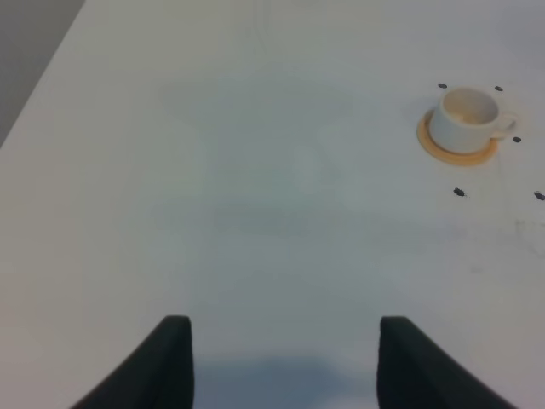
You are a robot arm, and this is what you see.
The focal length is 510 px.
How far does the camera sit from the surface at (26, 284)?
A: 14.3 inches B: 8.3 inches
A
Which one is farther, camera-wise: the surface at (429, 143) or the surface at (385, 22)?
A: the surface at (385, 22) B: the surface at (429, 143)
A
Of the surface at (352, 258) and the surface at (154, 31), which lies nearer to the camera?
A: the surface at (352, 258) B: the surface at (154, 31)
A
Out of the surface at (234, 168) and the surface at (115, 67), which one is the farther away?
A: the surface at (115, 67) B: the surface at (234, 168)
A
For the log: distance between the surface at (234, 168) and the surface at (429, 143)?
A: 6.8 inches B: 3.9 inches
A
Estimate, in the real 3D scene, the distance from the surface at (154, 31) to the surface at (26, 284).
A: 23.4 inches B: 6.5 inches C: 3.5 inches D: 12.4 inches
D
